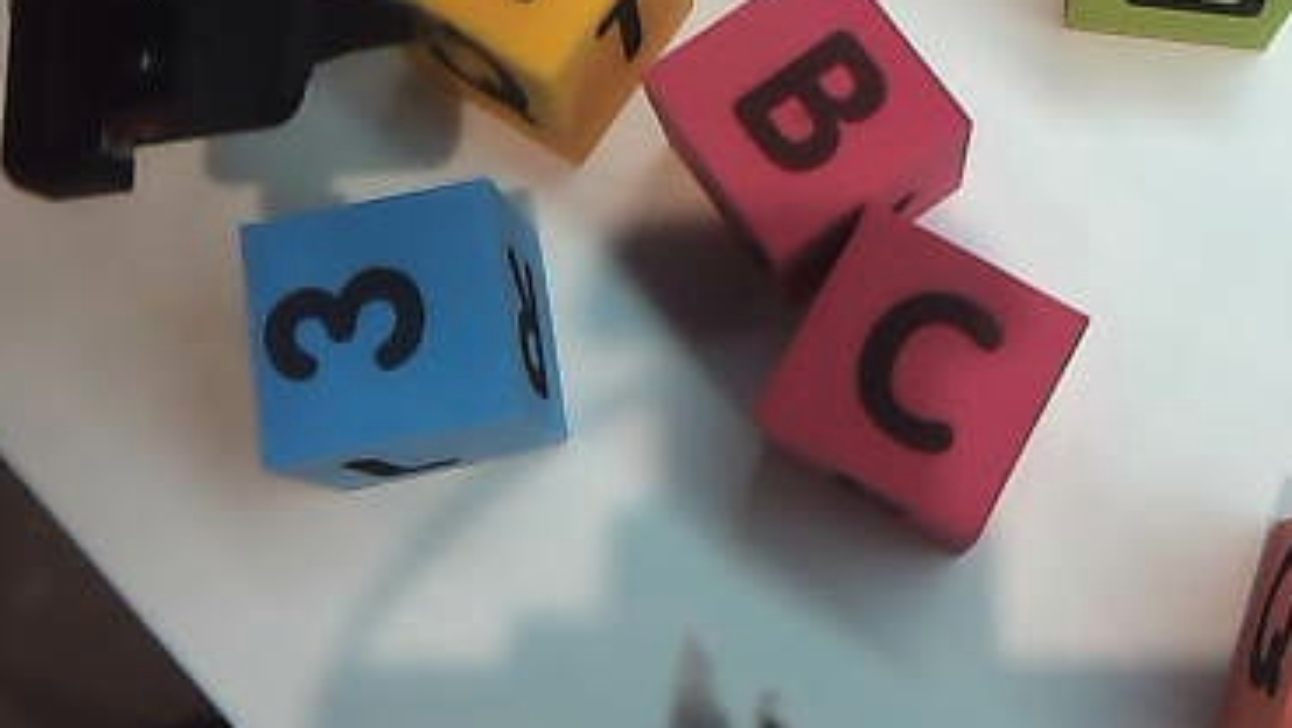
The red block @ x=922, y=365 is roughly 5 centimetres across.
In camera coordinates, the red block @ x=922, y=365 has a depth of 31 centimetres.
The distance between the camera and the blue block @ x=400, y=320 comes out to 31 centimetres.
